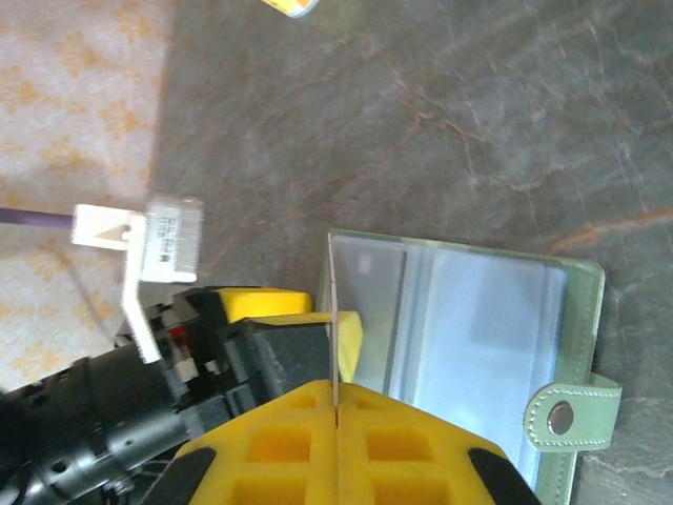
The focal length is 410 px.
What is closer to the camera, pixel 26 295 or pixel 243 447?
pixel 243 447

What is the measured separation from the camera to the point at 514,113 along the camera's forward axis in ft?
0.613

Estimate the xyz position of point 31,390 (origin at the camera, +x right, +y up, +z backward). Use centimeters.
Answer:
(-14.2, -6.5, -18.7)

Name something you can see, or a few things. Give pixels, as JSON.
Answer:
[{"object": "credit card", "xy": [333, 294]}]

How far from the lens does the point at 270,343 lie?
18.0 centimetres

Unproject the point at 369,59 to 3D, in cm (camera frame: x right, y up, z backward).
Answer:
(1.8, 12.1, -26.1)

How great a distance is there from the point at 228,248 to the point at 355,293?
0.184 meters

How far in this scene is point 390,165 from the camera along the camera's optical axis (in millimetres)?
240

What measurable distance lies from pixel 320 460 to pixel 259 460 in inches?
0.61

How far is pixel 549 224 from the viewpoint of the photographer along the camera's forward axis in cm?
17.2

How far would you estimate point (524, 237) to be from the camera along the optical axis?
179mm

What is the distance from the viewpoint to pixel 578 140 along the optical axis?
6.52 inches

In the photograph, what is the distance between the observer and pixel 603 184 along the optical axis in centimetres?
15.8

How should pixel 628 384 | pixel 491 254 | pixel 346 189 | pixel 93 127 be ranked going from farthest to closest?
pixel 93 127, pixel 346 189, pixel 491 254, pixel 628 384

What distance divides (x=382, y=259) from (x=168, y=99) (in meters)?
0.455

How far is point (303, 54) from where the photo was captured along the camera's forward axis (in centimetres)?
31.7

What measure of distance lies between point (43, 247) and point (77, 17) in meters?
0.316

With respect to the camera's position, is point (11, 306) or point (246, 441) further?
point (11, 306)
